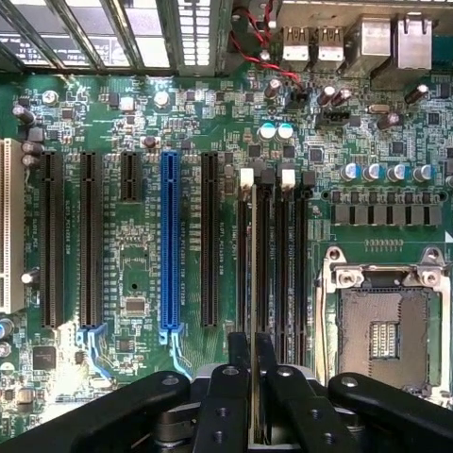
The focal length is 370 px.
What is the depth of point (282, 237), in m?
0.20
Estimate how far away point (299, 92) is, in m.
0.18
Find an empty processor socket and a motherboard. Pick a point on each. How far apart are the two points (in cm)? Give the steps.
Empty processor socket: at (388, 331), depth ≈ 20.2 cm
Motherboard: at (109, 123), depth ≈ 19.7 cm
Gap across the image ≈ 18.8 cm
Depth gap = 20.2 - 19.7 = 0.5 cm
Total distance = √(gap across the image² + depth gap²) = √(18.8² + 0.5²) = 18.8 cm
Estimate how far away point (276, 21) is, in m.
0.18
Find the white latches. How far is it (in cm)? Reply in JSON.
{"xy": [288, 176], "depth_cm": 18.3}
